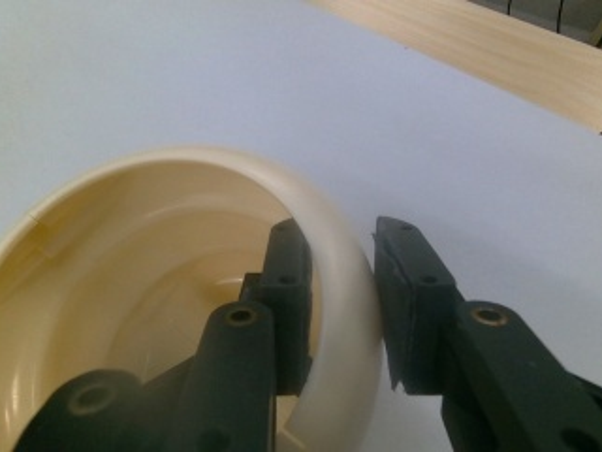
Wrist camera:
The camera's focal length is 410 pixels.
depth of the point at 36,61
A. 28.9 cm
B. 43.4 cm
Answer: A
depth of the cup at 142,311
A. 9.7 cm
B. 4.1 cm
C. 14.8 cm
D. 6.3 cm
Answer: C
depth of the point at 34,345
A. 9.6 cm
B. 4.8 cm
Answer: A
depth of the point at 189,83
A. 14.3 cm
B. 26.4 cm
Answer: B
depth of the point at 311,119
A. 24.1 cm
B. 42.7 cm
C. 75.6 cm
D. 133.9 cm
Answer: A
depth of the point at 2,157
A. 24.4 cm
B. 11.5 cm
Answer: A
